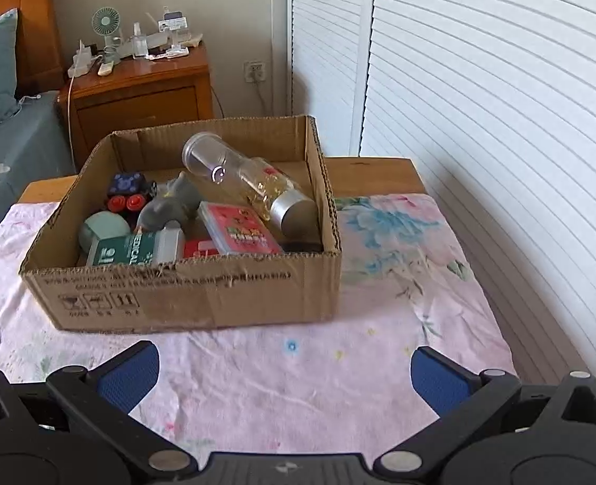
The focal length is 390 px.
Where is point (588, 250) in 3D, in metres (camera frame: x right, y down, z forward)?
(0.306, 0.005, 0.330)

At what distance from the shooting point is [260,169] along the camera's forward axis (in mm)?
373

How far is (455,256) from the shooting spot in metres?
0.376

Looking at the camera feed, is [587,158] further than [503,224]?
No

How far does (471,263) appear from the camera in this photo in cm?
55.3

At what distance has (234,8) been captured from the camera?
4.246 ft

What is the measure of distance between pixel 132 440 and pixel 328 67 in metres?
1.150

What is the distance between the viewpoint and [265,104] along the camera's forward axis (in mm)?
1607

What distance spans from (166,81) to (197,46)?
0.264 meters

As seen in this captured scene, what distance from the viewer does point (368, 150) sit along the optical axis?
84.7 centimetres

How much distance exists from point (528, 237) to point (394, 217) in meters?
0.180

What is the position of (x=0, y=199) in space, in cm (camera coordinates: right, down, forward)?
(-63.1, -10.0, 65.8)

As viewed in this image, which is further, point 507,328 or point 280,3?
point 280,3

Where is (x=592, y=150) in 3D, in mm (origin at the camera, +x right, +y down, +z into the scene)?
(294, -94, 303)

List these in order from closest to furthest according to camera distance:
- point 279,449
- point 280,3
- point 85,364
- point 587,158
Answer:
point 279,449 < point 85,364 < point 587,158 < point 280,3

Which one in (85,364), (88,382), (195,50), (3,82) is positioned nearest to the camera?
(88,382)

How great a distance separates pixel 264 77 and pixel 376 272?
137.3 centimetres

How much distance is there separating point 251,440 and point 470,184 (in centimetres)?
45.2

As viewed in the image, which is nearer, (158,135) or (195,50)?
(158,135)

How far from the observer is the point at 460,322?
310mm

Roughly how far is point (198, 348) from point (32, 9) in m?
1.315

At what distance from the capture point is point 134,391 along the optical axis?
10.6 cm

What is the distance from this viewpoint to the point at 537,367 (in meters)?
0.422
